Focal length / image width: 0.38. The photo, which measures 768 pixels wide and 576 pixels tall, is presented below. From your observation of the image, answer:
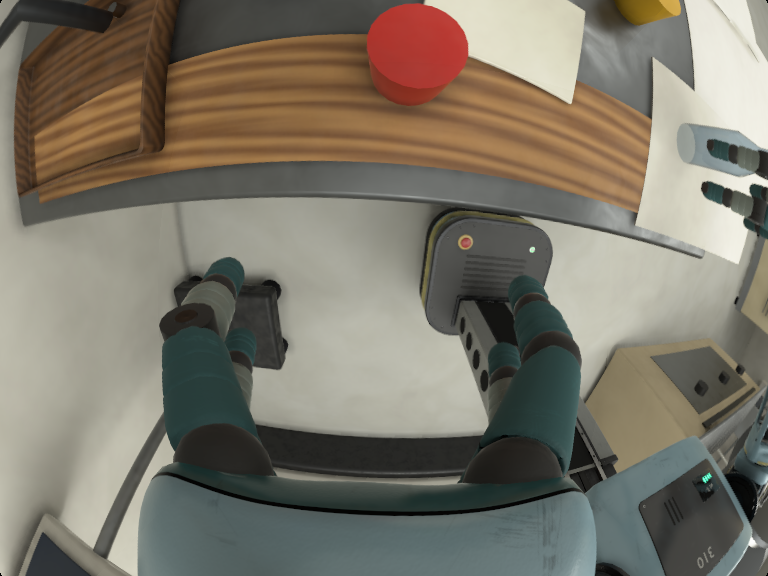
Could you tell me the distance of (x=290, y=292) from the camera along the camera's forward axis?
121.4 centimetres

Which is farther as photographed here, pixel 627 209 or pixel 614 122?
pixel 627 209

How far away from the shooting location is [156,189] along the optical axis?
0.971 ft

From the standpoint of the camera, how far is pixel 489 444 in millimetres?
50

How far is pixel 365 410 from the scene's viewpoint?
156.3 cm

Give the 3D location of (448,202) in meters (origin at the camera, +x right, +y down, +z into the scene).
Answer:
(0.075, -0.099, 0.318)

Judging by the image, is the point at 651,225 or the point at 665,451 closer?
the point at 665,451

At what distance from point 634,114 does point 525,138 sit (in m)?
0.202

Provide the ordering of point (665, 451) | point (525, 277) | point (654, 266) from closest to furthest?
1. point (525, 277)
2. point (665, 451)
3. point (654, 266)

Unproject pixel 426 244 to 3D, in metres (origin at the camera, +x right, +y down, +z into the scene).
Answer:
(0.153, -0.156, 1.021)

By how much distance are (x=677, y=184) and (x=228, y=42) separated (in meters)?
0.684

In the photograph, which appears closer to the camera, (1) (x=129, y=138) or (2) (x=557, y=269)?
(1) (x=129, y=138)

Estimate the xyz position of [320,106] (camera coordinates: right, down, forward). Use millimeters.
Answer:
(-68, -194, 262)

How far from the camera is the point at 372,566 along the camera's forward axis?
0.020 meters

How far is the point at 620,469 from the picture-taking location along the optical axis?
1.051 meters

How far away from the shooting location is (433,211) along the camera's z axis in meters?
1.061

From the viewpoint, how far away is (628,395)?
3.831 feet

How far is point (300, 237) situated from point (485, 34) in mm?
996

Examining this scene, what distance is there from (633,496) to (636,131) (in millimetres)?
466

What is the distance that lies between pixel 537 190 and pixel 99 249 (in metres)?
1.148

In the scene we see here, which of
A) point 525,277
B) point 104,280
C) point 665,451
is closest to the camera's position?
point 525,277

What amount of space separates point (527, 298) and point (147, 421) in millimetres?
1354

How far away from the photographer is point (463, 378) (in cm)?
145.4
